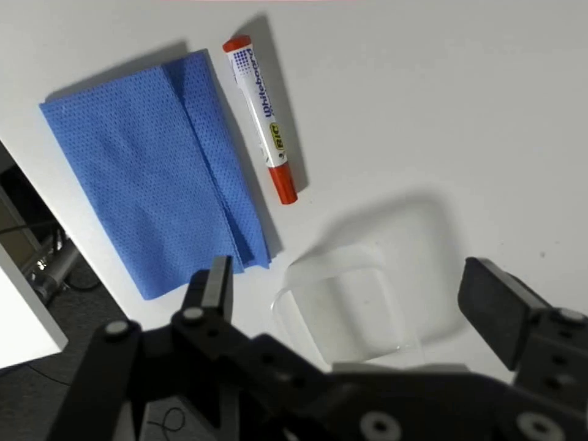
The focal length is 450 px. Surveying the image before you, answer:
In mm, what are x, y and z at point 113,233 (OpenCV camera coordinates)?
(-155, 11, 377)

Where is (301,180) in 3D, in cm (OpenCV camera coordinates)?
(0.6, -3.4, 37.6)

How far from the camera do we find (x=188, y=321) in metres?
0.111

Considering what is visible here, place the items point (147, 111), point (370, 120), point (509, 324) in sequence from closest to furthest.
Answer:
point (509, 324), point (147, 111), point (370, 120)

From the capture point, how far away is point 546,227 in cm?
40.7

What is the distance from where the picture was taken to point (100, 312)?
1.438 metres

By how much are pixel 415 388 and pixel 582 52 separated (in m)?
0.344

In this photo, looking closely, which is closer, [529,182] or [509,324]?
[509,324]

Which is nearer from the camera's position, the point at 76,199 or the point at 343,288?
the point at 76,199

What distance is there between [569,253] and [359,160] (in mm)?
217

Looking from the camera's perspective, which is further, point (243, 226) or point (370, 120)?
point (243, 226)

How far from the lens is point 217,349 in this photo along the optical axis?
0.328 ft

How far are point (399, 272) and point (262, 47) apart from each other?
23.2cm

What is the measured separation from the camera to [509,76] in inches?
13.62

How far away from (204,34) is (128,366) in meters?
0.285

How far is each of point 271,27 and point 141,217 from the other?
0.607 feet

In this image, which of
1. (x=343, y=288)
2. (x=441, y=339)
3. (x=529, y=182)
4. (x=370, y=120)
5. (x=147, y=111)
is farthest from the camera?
(x=441, y=339)

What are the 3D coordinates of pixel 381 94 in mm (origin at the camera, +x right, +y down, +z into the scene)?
(66, -96, 348)

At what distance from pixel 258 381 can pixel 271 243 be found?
0.317m

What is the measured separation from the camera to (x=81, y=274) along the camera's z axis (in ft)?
3.850

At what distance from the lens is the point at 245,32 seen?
0.323m

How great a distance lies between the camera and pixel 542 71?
34.5 centimetres

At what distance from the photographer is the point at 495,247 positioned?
0.414 metres
